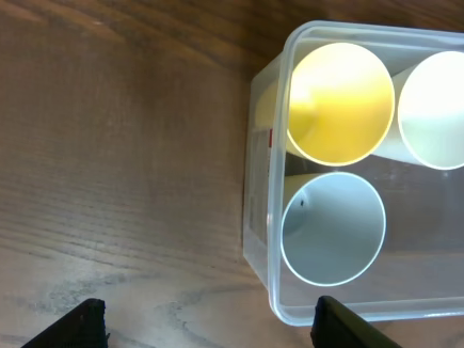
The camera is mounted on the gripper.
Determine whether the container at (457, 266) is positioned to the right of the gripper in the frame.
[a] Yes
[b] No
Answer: a
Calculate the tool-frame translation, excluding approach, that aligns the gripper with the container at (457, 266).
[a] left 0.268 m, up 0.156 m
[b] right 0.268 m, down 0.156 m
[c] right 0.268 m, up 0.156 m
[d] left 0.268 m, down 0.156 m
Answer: b
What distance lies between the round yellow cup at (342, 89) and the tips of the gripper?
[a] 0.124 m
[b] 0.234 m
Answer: b
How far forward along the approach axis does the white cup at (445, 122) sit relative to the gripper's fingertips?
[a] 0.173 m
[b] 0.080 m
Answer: a
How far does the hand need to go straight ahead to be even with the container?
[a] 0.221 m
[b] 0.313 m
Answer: a
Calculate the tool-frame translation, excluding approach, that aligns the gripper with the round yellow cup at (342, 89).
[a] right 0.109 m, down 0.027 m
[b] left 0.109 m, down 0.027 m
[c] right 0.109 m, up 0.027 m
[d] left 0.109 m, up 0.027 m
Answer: c
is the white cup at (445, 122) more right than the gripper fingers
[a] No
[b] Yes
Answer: b
